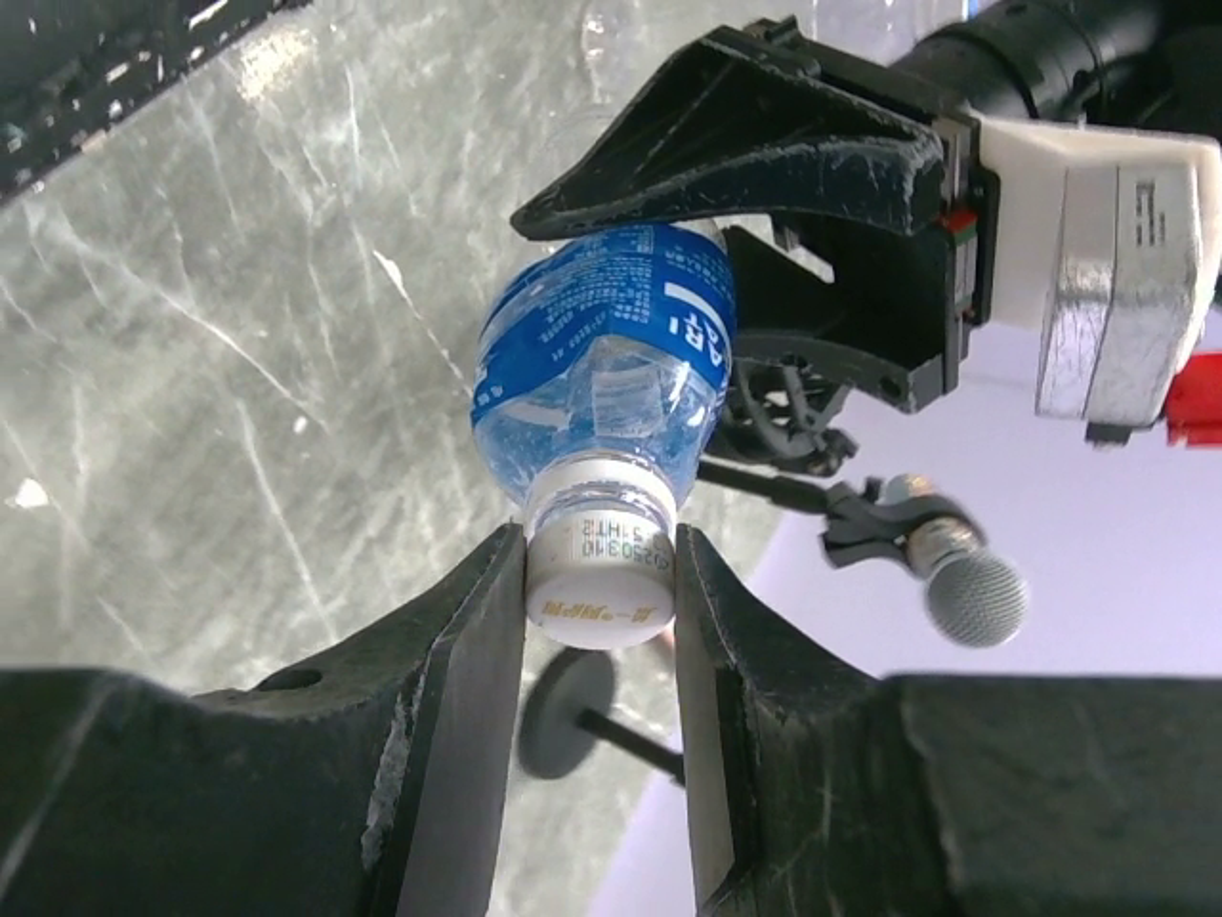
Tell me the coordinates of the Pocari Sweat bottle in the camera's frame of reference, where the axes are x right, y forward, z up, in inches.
[-0.2, 7.0, 1.0]

